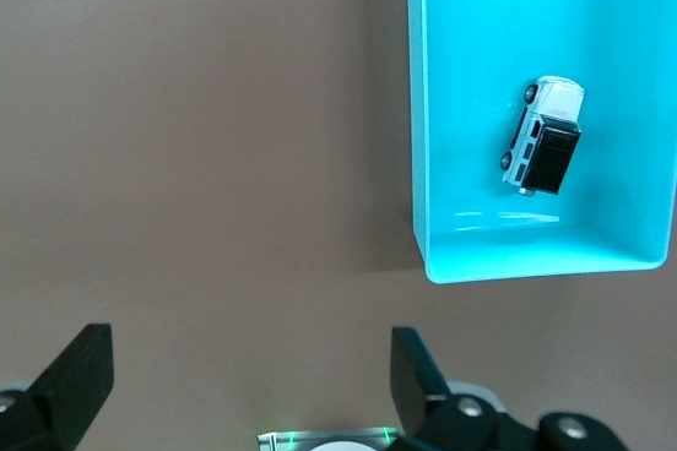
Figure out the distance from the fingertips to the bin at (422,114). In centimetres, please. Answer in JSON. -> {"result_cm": 34.7}
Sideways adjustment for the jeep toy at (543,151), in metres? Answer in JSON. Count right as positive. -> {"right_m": 0.283}
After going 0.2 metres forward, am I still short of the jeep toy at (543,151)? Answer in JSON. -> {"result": true}
